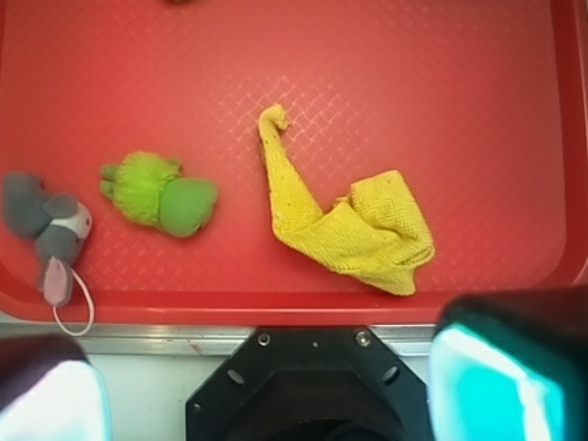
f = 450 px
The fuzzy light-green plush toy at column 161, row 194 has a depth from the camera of 10 inches.
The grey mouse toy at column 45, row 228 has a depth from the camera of 10 inches.
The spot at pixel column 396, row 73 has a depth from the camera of 12 inches.
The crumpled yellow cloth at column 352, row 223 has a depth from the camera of 10 inches.
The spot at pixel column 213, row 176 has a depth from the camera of 11 inches.
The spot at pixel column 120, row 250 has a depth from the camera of 11 inches.
